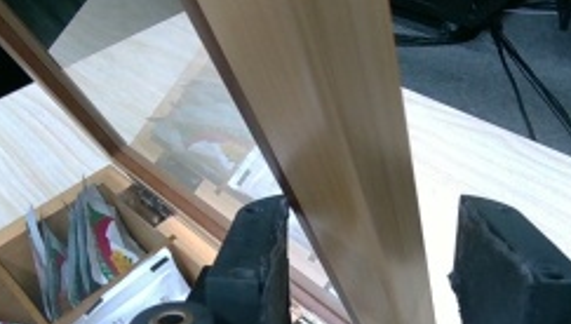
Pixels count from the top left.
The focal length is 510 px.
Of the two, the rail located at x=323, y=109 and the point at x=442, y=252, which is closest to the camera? rail located at x=323, y=109
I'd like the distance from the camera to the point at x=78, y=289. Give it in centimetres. 25.2
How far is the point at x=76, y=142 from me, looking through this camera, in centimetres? 46.7
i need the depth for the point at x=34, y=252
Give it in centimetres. 27.2
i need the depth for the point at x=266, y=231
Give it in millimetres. 84
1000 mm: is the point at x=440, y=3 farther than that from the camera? Yes.
